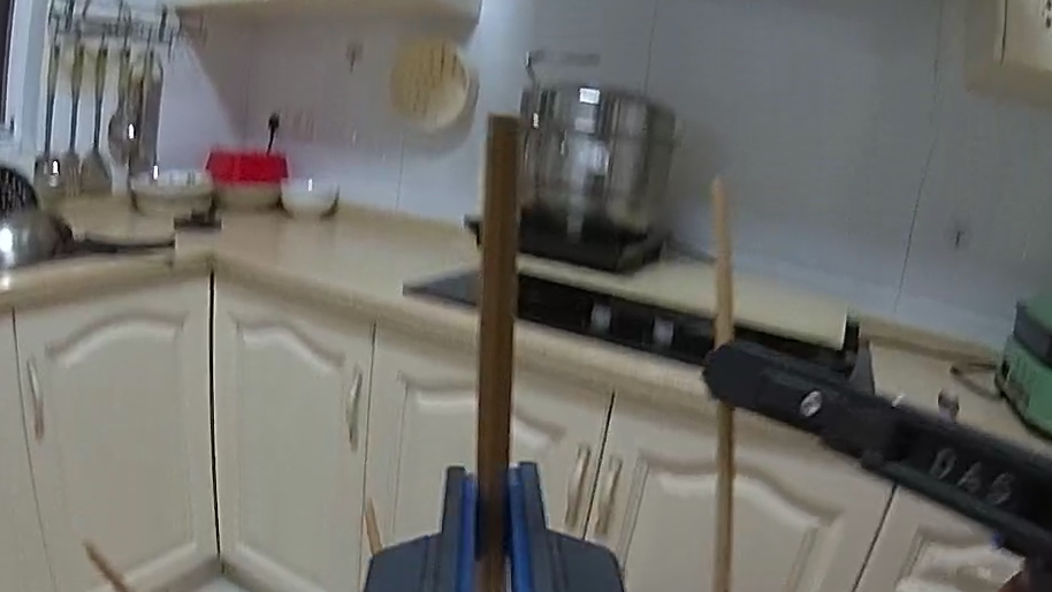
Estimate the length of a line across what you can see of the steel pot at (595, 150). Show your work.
True size ≈ 23.6 cm
Edge pixels: (597, 227), (600, 87)
Apparent size = √((600 - 597)² + (227 - 87)²) = 140 px
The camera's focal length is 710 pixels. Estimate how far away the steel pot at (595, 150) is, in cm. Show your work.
Depth = focal length × true size / apparent size = 710 × 23.6 / 140 = 119.7 cm
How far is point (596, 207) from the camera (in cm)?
116.5
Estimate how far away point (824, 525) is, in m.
0.830
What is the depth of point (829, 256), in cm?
129.9
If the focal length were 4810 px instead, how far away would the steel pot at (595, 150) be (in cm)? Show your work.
Depth = focal length × true size / apparent size = 4810 × 23.6 / 140 = 810.8 cm
